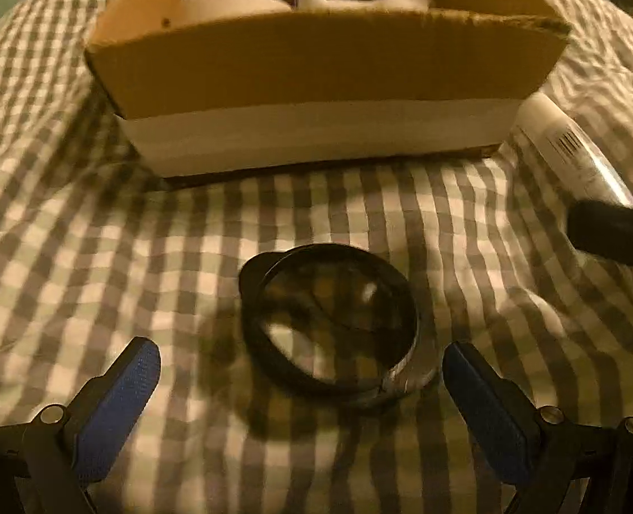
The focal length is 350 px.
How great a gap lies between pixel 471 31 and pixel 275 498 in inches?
7.28

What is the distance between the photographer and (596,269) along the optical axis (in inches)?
4.82

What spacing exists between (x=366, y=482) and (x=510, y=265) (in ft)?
0.408

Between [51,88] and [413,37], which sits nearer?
[413,37]

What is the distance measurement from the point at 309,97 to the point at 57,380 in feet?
0.477

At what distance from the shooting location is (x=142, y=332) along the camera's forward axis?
0.129 m

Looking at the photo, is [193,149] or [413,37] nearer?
[413,37]

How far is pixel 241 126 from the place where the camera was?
137mm

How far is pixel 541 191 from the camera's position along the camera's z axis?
164 millimetres

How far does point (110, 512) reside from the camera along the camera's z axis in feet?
0.248

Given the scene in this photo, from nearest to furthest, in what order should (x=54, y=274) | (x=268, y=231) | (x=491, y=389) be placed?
(x=491, y=389), (x=54, y=274), (x=268, y=231)

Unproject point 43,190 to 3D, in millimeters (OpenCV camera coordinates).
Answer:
(-148, -34, 143)

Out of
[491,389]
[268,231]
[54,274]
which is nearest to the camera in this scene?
[491,389]

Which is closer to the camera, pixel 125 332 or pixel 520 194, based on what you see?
pixel 125 332

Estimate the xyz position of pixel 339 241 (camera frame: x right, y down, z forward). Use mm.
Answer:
(11, -7, 164)

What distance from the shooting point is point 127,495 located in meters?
0.083

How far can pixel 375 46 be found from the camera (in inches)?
4.19

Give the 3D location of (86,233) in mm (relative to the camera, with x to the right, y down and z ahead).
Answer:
(-109, -10, 139)

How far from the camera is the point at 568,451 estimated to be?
0.168 feet

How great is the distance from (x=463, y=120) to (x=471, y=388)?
125mm

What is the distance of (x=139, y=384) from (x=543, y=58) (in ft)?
0.640

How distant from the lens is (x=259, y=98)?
0.123 m

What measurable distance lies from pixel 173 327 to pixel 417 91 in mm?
142
